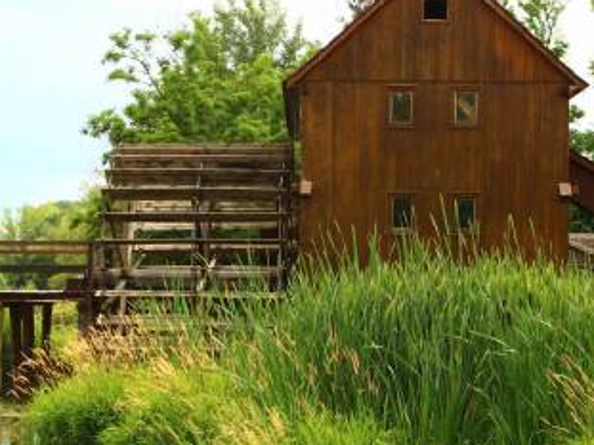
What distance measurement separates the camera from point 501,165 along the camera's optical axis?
26125 millimetres

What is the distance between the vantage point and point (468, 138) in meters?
26.1

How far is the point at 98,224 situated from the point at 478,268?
1058 inches

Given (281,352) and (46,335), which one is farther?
(46,335)

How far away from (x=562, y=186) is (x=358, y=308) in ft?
43.8

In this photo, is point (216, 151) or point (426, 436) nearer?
point (426, 436)

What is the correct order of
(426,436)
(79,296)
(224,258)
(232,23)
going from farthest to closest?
(232,23) → (224,258) → (79,296) → (426,436)

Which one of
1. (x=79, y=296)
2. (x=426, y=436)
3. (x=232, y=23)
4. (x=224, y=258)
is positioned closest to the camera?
(x=426, y=436)

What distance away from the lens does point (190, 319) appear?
1731 cm

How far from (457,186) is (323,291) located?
40.8 feet

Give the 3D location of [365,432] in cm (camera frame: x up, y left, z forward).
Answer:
(-183, -60, 1211)

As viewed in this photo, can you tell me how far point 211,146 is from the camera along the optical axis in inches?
1221

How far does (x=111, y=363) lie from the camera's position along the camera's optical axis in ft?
66.1

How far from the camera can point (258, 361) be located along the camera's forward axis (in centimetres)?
1412

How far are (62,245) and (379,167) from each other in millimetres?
6156

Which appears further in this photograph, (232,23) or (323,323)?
(232,23)

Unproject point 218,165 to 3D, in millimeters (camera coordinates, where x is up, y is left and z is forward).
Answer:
(1221, 1685, 30103)

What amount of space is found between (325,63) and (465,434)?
14.8 meters

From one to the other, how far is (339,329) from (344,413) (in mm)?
887

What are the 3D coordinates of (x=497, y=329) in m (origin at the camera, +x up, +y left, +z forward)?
(-0.95, -1.77, 12.42)

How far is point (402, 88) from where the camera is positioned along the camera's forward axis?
2612 centimetres

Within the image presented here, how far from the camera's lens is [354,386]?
12.8m

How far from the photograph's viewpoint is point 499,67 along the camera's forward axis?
1030 inches
